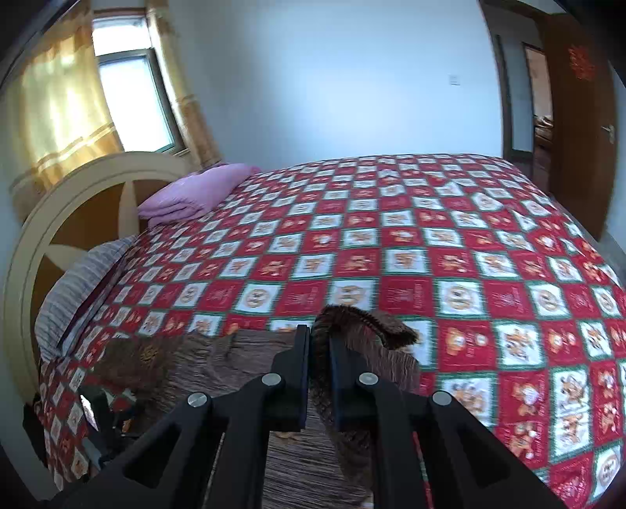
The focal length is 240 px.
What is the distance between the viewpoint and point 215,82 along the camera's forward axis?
1485mm

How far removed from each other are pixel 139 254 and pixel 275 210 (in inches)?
26.55

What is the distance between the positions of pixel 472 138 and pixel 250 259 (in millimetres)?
2020

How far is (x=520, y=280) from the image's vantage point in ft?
1.09

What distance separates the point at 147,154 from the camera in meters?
1.08

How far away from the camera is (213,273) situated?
1.897 ft

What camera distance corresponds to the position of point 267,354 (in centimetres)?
36.4

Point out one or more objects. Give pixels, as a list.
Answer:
- sleeve cuff (364, 323)

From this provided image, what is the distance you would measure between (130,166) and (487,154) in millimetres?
2649

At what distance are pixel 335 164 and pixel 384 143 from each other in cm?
87.3

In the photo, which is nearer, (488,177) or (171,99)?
(488,177)

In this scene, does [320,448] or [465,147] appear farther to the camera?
[465,147]

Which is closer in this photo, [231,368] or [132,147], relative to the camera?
[231,368]

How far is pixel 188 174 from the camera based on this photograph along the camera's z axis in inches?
56.38

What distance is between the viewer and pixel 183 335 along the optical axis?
1.416ft

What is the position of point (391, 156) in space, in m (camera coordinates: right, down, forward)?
(0.378, -0.562, 1.068)

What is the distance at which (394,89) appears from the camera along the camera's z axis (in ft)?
4.58

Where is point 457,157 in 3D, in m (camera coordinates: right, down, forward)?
(0.679, -0.535, 0.915)
